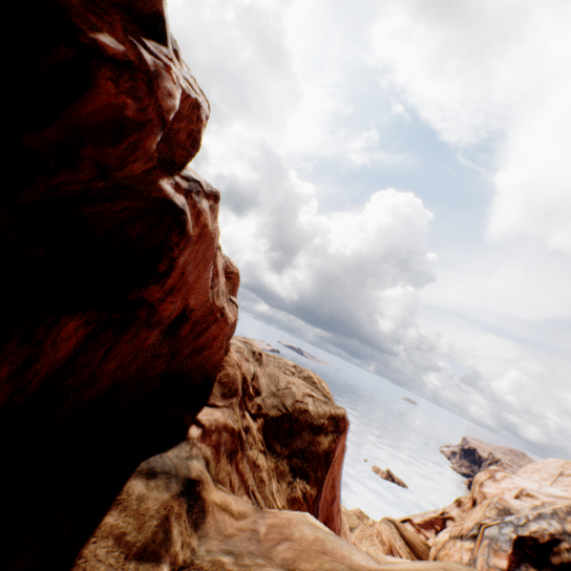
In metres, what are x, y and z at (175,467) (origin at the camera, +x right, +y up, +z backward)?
(-2.33, -3.85, -7.31)

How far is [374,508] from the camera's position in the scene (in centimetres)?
7542

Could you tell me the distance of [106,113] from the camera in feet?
17.4

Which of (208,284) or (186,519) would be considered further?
(208,284)

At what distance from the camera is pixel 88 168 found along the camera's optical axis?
590 centimetres

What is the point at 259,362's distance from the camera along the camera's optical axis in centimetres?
1700

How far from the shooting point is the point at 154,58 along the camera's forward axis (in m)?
6.17

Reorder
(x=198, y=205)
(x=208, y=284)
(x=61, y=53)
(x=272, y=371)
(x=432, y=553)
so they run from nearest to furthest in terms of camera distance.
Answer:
(x=61, y=53) → (x=198, y=205) → (x=208, y=284) → (x=272, y=371) → (x=432, y=553)

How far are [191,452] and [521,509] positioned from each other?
30.0m

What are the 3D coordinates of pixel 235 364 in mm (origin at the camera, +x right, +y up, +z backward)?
(-1942, -3041, -13159)

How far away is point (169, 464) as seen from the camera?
7.31m

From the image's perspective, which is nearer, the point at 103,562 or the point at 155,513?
the point at 103,562

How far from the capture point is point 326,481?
14050 mm

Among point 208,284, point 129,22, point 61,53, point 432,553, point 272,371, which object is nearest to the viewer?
point 61,53

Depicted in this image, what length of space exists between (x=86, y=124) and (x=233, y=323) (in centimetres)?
953

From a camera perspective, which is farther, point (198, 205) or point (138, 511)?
point (198, 205)

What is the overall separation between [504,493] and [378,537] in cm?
1274

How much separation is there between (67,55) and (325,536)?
9.62m

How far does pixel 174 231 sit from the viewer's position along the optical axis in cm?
716

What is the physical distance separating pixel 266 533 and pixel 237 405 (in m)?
5.32

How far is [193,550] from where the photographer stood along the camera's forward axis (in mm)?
6325

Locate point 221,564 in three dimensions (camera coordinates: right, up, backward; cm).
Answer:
(-111, -485, -609)

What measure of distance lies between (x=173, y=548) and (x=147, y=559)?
468 millimetres
